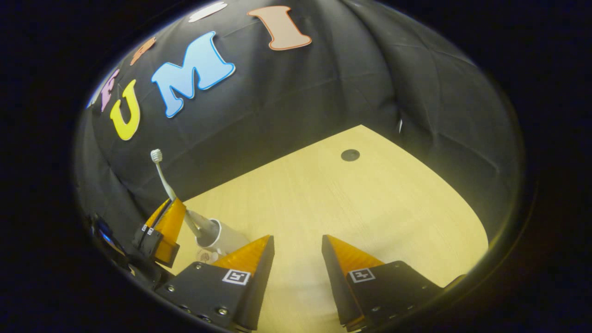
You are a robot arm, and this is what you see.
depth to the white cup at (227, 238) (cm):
23.3
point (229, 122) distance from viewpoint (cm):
43.8
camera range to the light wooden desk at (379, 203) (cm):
25.6
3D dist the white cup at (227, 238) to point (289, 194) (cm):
18.9
